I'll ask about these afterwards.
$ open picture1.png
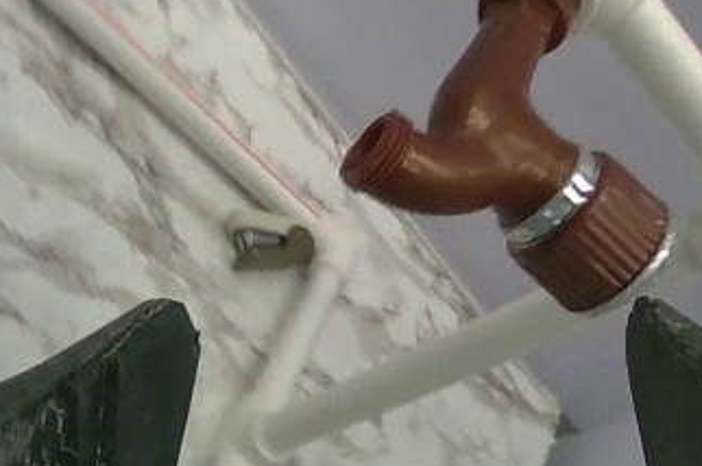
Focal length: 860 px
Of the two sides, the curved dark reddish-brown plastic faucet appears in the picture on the right.
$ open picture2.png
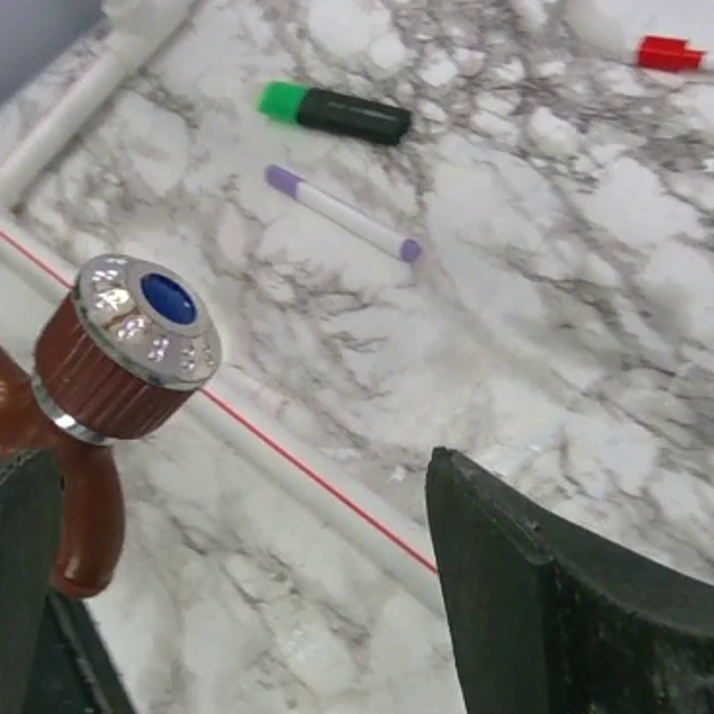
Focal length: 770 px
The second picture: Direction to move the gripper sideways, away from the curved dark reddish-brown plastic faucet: right.
